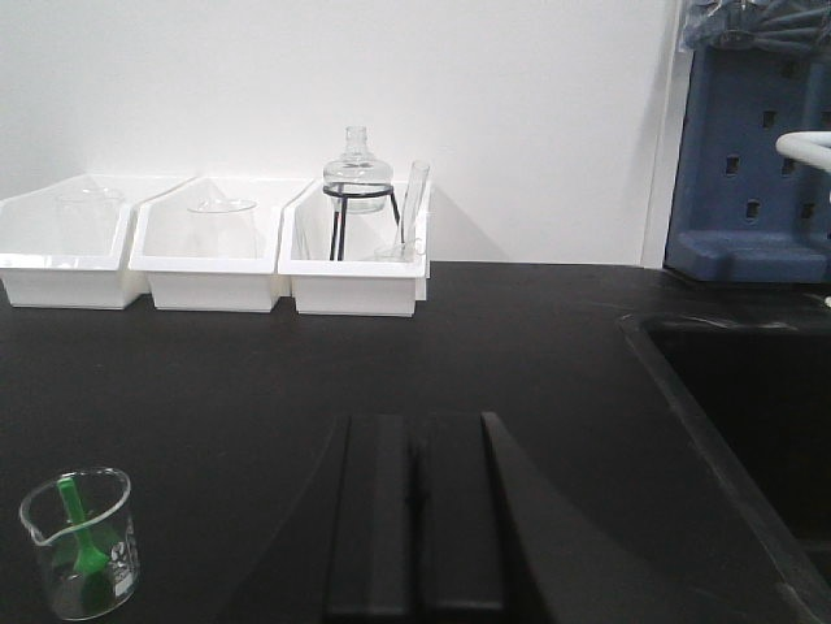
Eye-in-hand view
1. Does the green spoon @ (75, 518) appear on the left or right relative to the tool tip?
left
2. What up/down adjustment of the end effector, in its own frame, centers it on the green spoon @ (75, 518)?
Down 15.6 centimetres.
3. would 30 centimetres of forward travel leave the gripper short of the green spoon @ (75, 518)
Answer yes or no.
No.
